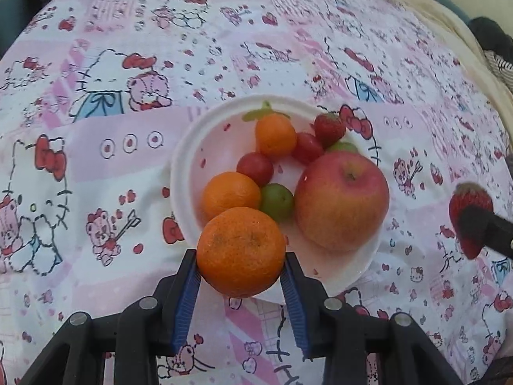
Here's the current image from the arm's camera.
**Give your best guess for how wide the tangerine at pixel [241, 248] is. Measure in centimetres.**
4 centimetres

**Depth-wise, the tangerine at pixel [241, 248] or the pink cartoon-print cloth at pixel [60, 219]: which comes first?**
the tangerine

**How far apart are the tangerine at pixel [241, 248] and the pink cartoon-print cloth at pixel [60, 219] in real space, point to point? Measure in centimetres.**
17 centimetres

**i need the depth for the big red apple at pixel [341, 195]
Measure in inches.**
6 inches

